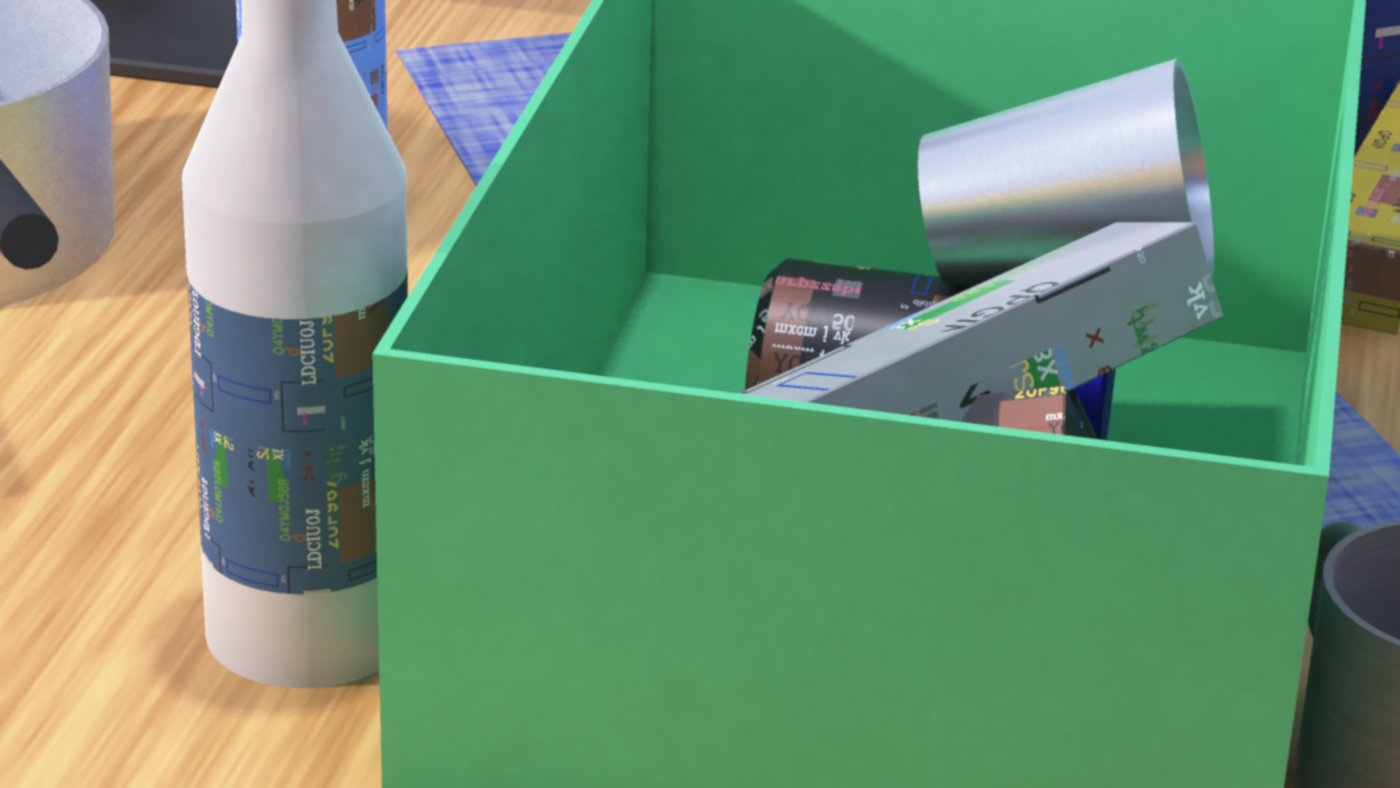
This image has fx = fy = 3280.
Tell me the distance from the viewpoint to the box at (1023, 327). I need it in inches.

44.0

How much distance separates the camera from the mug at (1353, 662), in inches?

42.8

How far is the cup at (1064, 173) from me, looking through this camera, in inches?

48.1

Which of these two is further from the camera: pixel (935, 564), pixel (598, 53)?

pixel (598, 53)

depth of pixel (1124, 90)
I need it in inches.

48.4

